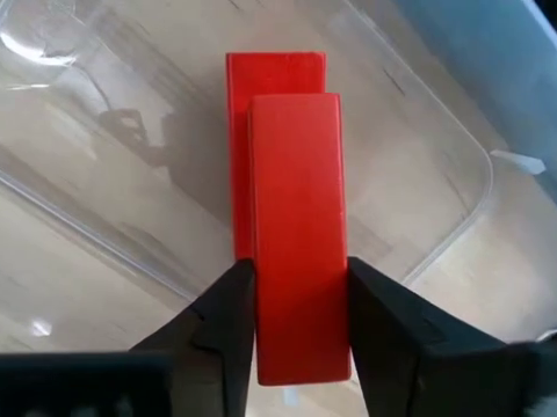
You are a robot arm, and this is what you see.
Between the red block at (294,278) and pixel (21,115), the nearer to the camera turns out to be the red block at (294,278).
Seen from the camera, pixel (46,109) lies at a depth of 5 inches.
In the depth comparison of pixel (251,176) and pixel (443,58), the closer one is pixel (251,176).
